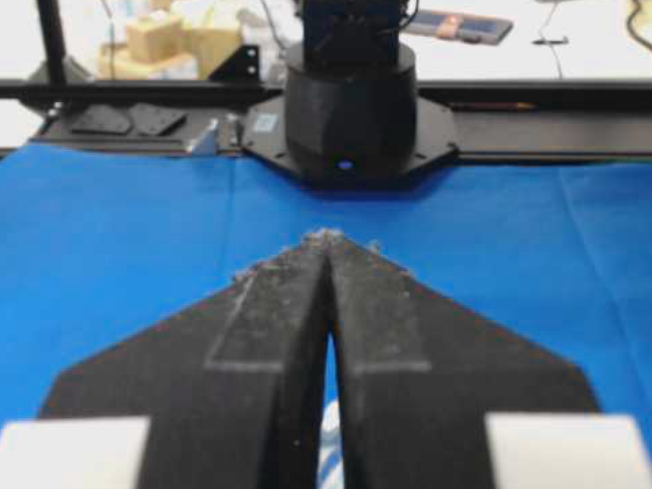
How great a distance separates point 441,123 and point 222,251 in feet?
0.916

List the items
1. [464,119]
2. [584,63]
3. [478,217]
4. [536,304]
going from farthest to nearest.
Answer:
1. [584,63]
2. [464,119]
3. [478,217]
4. [536,304]

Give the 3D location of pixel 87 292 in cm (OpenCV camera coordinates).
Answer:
(-17.4, 3.5, 65.0)

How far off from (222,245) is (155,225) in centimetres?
6.5

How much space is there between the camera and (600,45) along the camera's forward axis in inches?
46.42

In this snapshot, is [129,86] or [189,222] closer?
[189,222]

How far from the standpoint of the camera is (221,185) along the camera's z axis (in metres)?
0.780

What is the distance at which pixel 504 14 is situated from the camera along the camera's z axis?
1286mm

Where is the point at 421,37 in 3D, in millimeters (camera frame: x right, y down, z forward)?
(131, -284, 1205)

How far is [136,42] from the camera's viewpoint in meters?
2.828

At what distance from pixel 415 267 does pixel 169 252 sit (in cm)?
19.2

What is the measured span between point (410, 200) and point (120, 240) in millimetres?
245

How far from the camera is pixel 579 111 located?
0.937 metres

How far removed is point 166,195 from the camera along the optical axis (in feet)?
2.516

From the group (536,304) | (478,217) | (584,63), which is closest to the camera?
(536,304)

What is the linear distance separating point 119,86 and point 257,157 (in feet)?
0.783

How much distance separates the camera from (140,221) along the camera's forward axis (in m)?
0.731

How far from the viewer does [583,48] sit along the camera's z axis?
3.834ft

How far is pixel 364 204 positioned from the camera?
75.6 cm

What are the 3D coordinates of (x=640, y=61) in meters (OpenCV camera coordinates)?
(0.406, -0.236, 1.132)

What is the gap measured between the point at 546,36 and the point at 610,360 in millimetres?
729

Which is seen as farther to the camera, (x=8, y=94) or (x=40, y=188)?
(x=8, y=94)
